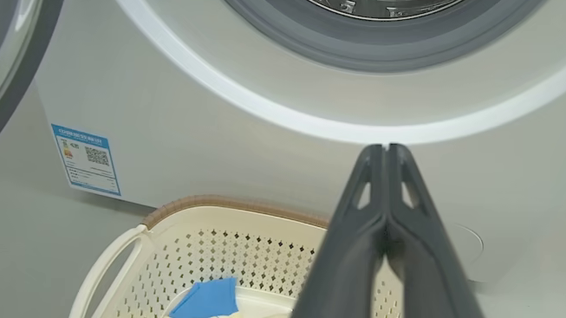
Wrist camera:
Q1. Farther one, the spot at (x=429, y=75) or the spot at (x=196, y=285)?
A1. the spot at (x=196, y=285)

Q2. What's the camera depth reading for the spot at (x=434, y=122)?
A2. approximately 41.1 cm

Q3. Depth of the spot at (x=332, y=190) from the viewer?
A3. approximately 49.9 cm

Q4. depth of the spot at (x=335, y=75)
A4. approximately 41.3 cm

Q5. Tell me the distance from the camera to the spot at (x=67, y=263).
A5. approximately 58.0 cm

Q6. For this image, determine the depth of the spot at (x=151, y=171).
A6. approximately 55.1 cm

